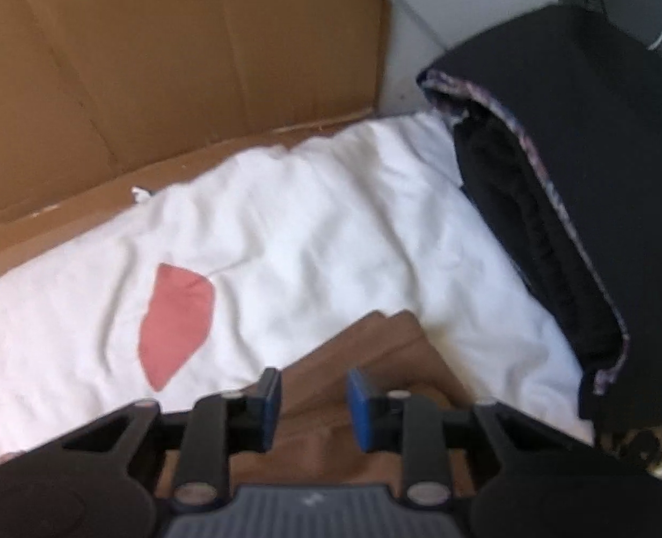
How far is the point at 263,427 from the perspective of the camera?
91 mm

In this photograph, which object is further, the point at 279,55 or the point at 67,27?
the point at 279,55

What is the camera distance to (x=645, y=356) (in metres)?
0.14

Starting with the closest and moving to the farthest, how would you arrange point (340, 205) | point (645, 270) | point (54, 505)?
point (54, 505), point (645, 270), point (340, 205)

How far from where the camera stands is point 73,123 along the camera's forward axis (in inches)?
9.59

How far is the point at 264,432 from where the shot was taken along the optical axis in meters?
0.09

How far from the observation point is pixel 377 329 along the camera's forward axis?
203 mm

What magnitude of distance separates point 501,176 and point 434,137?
11.6 centimetres

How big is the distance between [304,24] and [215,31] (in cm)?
6.1

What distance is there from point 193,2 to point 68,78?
102mm

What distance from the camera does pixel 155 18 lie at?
0.20 meters

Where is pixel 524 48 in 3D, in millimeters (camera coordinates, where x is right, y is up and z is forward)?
(121, 137, 199)

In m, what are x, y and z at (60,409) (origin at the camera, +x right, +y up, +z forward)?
(-0.171, -0.089, 0.198)

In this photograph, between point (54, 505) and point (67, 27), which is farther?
point (67, 27)

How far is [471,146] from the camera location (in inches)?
8.22

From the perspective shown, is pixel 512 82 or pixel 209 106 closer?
pixel 512 82

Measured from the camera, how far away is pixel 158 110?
26.5 centimetres

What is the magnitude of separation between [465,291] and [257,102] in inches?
8.19

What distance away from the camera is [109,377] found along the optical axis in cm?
21.1

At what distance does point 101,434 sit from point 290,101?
0.28m

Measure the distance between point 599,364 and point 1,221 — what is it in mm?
478

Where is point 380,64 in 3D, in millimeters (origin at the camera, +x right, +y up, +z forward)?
(42, 166, 292)

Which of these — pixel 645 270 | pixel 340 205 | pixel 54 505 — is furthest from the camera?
pixel 340 205
